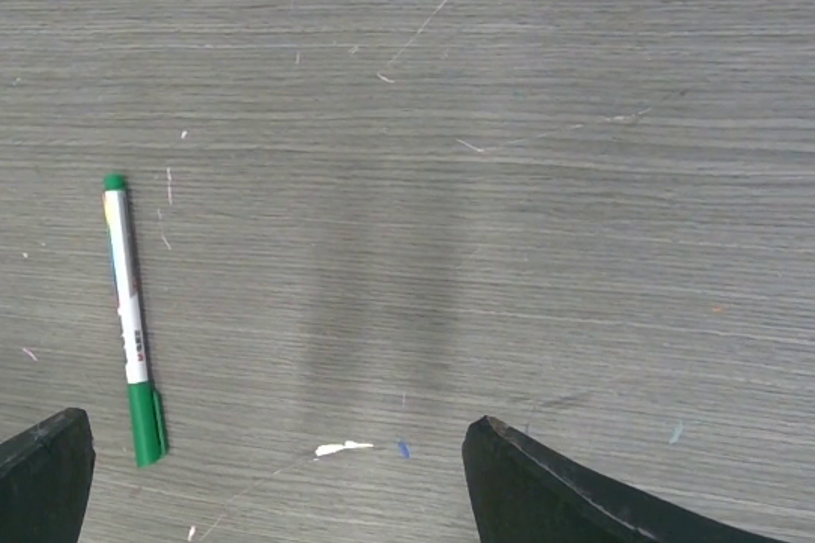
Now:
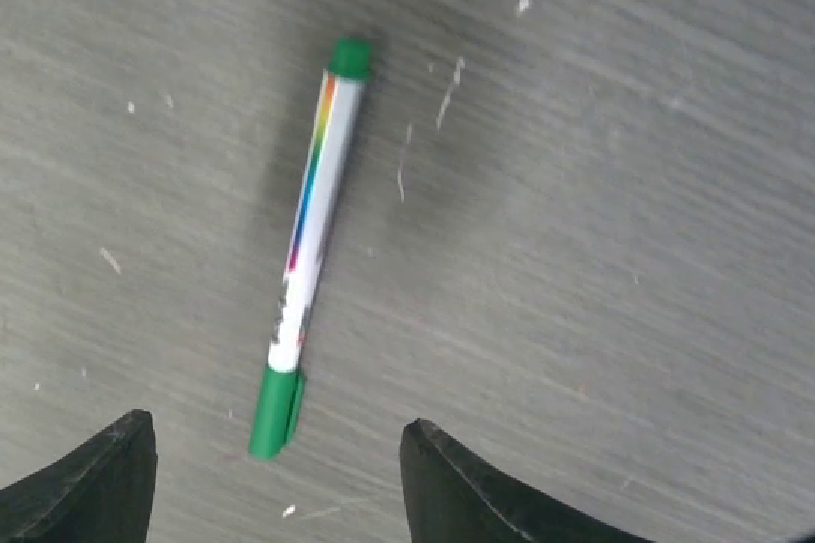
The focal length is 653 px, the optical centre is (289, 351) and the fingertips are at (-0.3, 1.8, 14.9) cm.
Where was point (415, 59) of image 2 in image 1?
[147, 176]
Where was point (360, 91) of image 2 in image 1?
[122, 196]
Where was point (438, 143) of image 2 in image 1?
[175, 212]
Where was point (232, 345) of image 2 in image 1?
[110, 388]
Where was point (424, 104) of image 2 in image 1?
[160, 195]
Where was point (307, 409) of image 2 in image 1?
[170, 423]
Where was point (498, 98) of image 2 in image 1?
[192, 178]
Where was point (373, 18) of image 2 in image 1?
[122, 166]
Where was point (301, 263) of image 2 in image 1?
[123, 300]
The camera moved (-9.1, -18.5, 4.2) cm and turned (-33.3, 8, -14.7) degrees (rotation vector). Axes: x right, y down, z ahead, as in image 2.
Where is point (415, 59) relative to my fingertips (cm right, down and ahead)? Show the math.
In image 1: (147, 176)
Lens distortion: small
With the camera's turn undone = (147, 176) rotated by (33.3, -8, 14.7) degrees = (94, -479)
Shift in y = -479 − 59 = -538 px
Pixels from centre = -479 − 351 = -830 px
Depth = (focal length × move down − pixels from centre × move ahead) ÷ shift = (653 × (-18.5) − (-830) × 4.2) ÷ (-538) = (-12080.5 − (-3486)) ÷ (-538) = -8594.5 ÷ (-538) = 16.0 cm
Right of the camera = (x − centre x) × depth ÷ focal length = (415 − 289) × 16.0 ÷ 653 = 3.1 cm
Down from the camera = (y − centre y) × depth ÷ focal length = (59 − 351) × 16.0 ÷ 653 = -7.2 cm
From the fingertips = (right, down, depth) − fingertips = (3.1, -7.2, 16.0) − (-0.3, 1.8, 14.9) = (3.4, -9.0, 1.1) cm
Would closing now pinch that exact spot? no
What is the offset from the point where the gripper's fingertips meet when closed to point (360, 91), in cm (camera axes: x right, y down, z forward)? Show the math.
In image 1: (122, 196)
Lens distortion: small
With the camera's turn undone = (122, 196) rotated by (33.3, -8, 14.7) degrees = (51, -451)
Shift in y = -451 − 91 = -542 px
Pixels from centre = -451 − 351 = -802 px
Depth = (focal length × move down − pixels from centre × move ahead) ÷ shift = (653 × (-18.5) − (-802) × 4.2) ÷ (-542) = (-12080.5 − (-3368.4)) ÷ (-542) = -8712.1 ÷ (-542) = 16.1 cm
Right of the camera = (x − centre x) × depth ÷ focal length = (360 − 289) × 16.1 ÷ 653 = 1.8 cm
Down from the camera = (y − centre y) × depth ÷ focal length = (91 − 351) × 16.1 ÷ 653 = -6.4 cm
From the fingertips = (right, down, depth) − fingertips = (1.8, -6.4, 16.1) − (-0.3, 1.8, 14.9) = (2.1, -8.2, 1.2) cm
Would closing now pinch that exact spot? no
